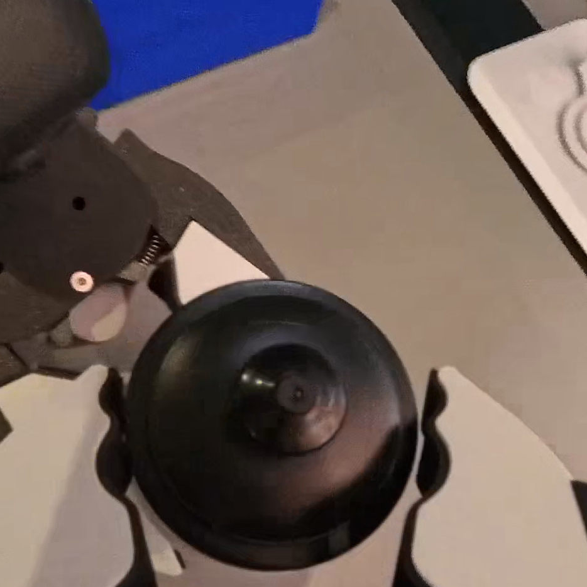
camera-to-point at (357, 469) distance	101 mm
the point at (245, 87) farther than the point at (0, 389) by	279 mm
range to the point at (373, 92)	445 mm
the point at (530, 144) / the point at (0, 389) distance	434 mm
the point at (373, 92) / the point at (82, 164) distance	333 mm
est. distance the point at (245, 87) to the point at (357, 469)	375 mm
the point at (530, 144) depth from viewpoint	447 mm
the point at (482, 149) depth	441 mm
